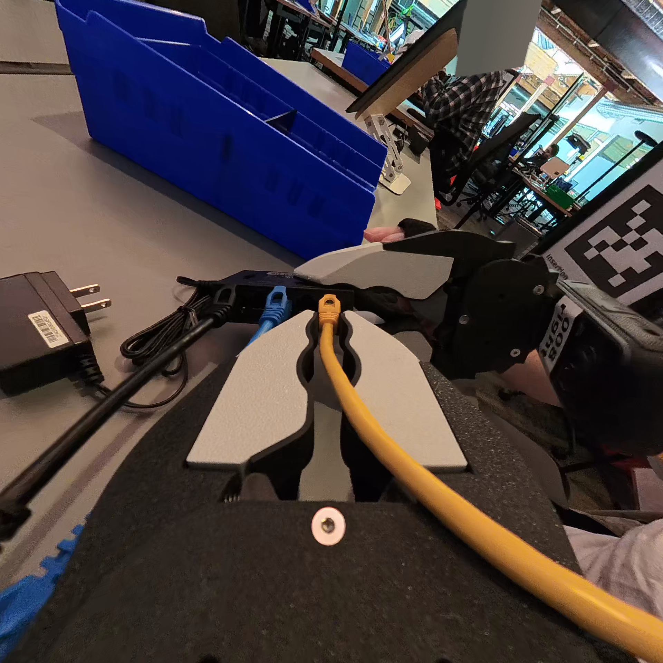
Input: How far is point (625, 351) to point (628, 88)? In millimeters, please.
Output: 7834
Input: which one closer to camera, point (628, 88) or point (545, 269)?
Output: point (545, 269)
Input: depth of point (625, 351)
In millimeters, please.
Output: 94
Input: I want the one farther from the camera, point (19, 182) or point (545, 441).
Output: point (545, 441)
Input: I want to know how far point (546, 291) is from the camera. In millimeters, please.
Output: 158
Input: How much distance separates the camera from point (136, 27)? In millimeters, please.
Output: 271
